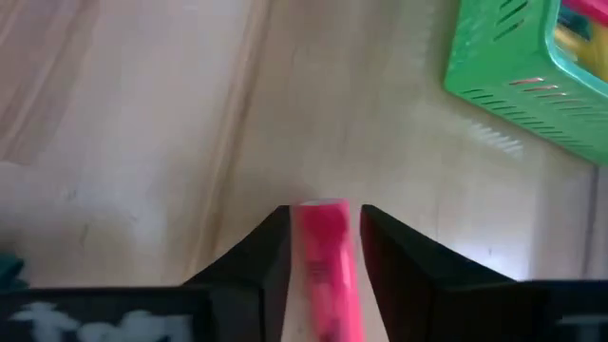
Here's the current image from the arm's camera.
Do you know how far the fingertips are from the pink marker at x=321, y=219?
Approximately 4 millimetres.
